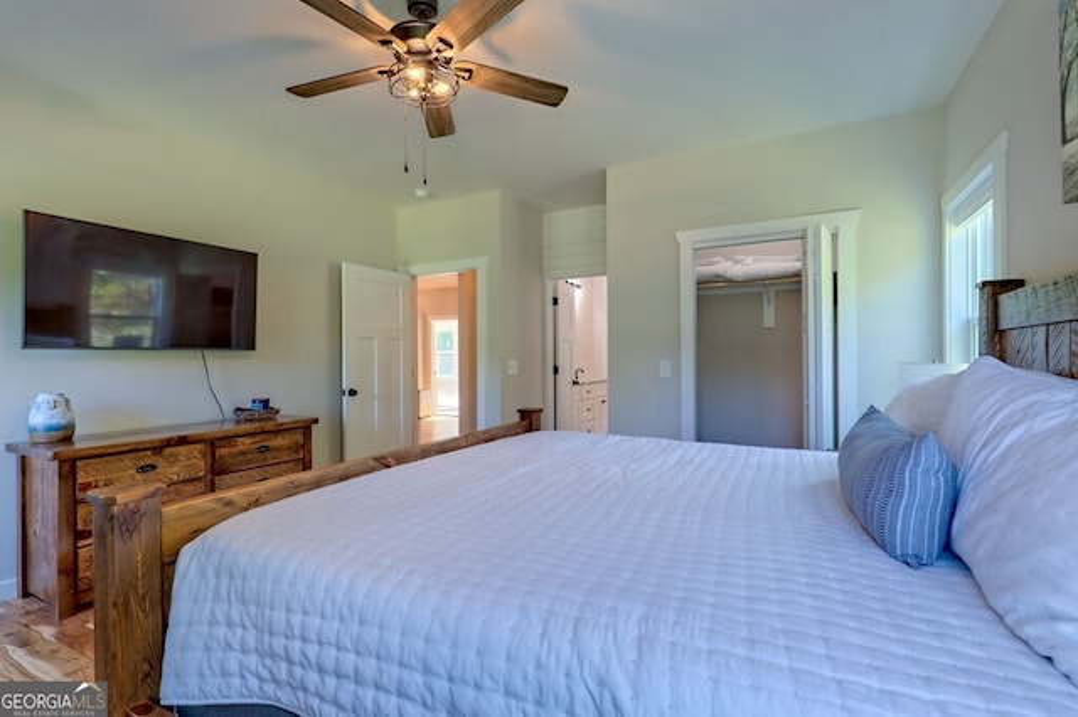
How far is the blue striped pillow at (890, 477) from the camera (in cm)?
99.1
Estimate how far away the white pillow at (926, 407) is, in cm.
151.1
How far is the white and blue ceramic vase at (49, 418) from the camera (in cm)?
246.3
